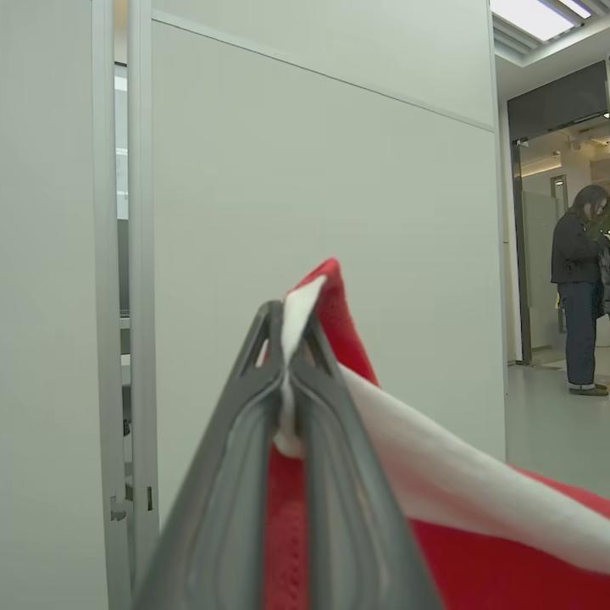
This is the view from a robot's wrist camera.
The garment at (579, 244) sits 3.081 metres from the camera.
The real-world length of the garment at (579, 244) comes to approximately 0.495 metres.
